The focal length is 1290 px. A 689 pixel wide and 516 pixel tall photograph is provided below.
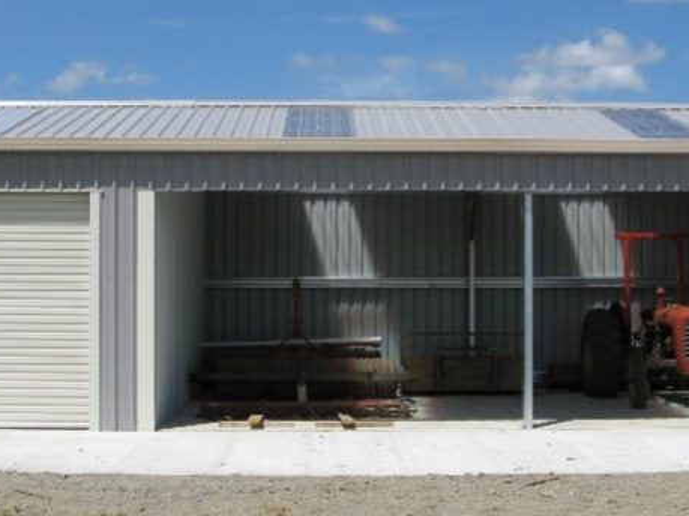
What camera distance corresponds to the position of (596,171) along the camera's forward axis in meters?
11.2

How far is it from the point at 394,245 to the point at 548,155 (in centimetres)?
452

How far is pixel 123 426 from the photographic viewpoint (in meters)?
11.1

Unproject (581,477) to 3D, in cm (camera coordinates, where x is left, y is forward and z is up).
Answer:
(-162, 882, -150)

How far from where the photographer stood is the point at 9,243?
37.3 feet

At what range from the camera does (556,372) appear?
15.1 metres

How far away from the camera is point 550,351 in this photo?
51.3ft

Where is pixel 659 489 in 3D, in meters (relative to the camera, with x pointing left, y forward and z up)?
(-2.03, 8.32, -1.49)

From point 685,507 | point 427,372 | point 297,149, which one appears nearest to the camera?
point 685,507

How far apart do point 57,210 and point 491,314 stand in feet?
20.1

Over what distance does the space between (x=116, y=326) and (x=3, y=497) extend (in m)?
3.27

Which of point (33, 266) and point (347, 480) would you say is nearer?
point (347, 480)

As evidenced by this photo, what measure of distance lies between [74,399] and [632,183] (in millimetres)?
5201

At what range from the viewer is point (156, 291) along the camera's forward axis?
11.2 m

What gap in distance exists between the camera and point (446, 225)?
15591 millimetres

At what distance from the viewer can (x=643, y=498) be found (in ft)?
26.4

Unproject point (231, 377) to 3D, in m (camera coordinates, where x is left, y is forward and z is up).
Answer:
(1.13, 12.96, -1.19)

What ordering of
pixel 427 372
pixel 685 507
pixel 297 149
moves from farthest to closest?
pixel 427 372 → pixel 297 149 → pixel 685 507

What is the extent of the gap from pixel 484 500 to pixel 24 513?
2.75m

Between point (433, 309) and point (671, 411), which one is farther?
point (433, 309)

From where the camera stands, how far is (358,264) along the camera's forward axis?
15.5m

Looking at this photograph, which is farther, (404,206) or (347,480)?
(404,206)

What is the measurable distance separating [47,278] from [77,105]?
10.2ft
